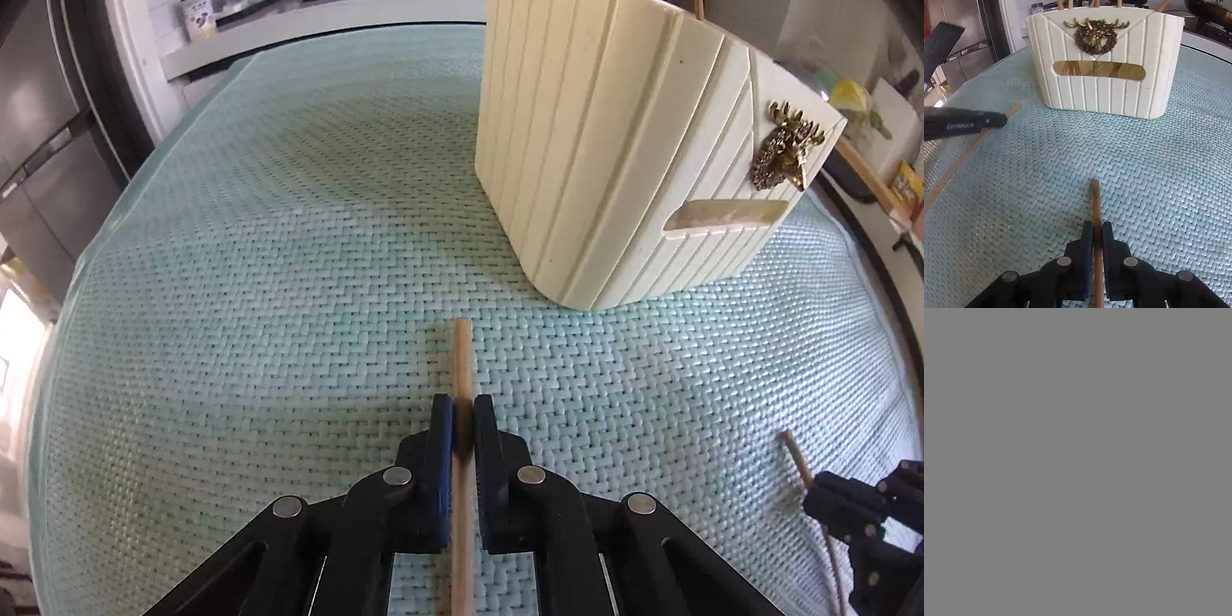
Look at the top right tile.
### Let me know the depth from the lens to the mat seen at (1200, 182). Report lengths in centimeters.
Looks like 13.5 cm.

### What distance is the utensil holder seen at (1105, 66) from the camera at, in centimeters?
About 16.3 cm from the camera.

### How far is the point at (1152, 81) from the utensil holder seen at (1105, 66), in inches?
Close to 1.9 in.

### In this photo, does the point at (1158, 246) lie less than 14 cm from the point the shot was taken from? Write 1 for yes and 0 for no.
1

